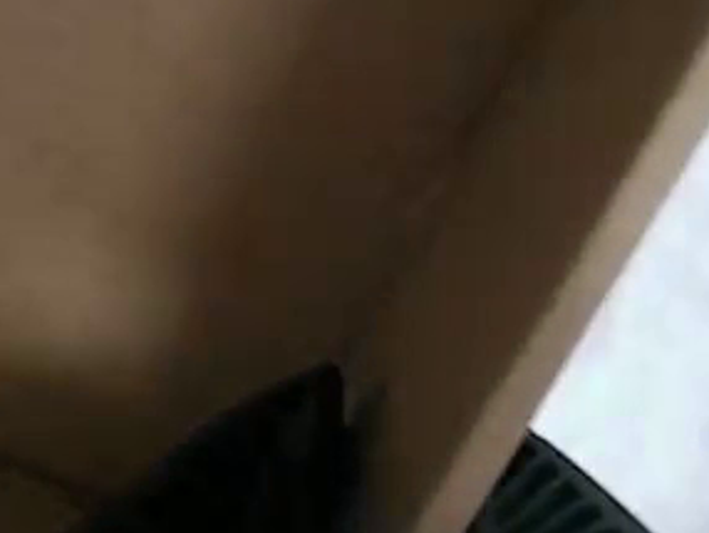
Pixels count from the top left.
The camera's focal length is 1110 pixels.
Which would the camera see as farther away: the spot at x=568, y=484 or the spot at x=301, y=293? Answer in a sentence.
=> I'd go with the spot at x=301, y=293.
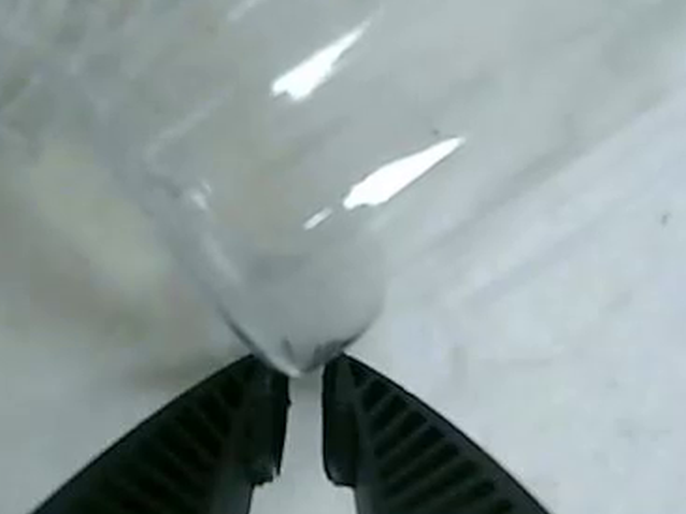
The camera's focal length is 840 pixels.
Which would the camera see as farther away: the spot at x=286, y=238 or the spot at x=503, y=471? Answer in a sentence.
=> I'd go with the spot at x=286, y=238.
